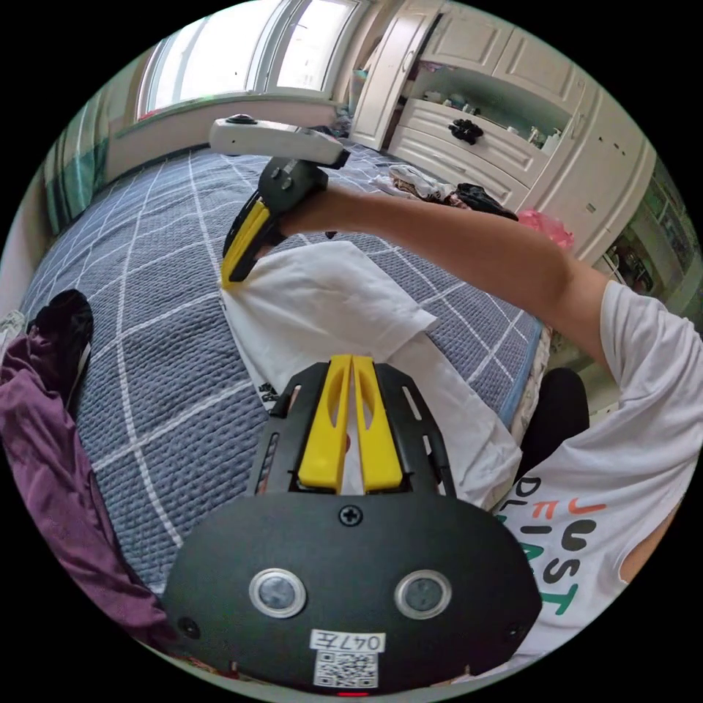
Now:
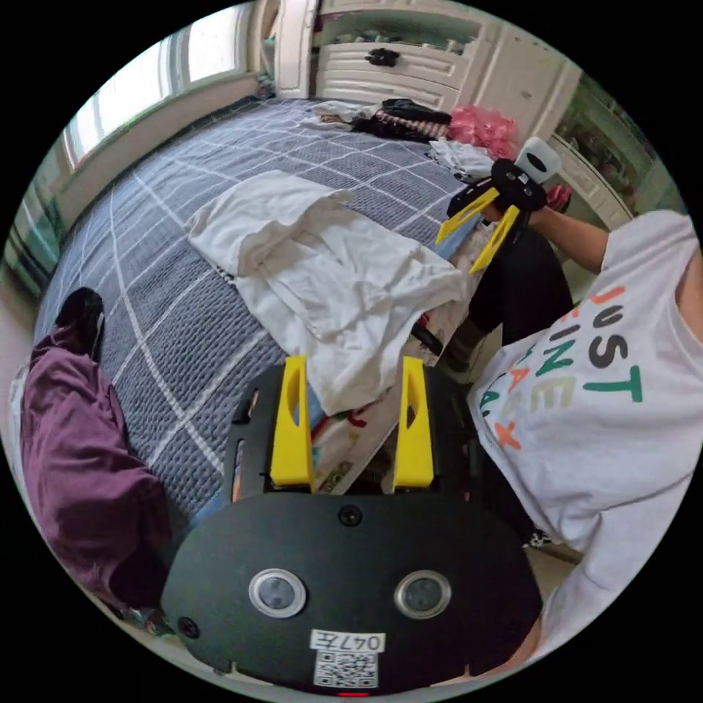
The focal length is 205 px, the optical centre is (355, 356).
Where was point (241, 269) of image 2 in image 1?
hidden
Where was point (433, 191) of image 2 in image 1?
[500, 320]
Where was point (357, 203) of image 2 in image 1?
[436, 330]
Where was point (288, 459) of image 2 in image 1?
moved
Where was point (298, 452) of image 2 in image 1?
moved
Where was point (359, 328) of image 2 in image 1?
hidden
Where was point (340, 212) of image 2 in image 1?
[425, 348]
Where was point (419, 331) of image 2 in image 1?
hidden
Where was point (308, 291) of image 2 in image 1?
hidden
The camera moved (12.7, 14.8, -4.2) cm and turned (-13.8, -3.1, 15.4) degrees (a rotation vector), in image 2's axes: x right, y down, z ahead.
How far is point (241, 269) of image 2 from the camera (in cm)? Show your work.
In image 1: hidden, so can't triangulate
Depth by eye ≈ 24.5 cm
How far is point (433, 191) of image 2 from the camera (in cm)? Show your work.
In image 1: (500, 320)
Lens distortion: too large to triangulate
Depth by eye ≈ 41.2 cm
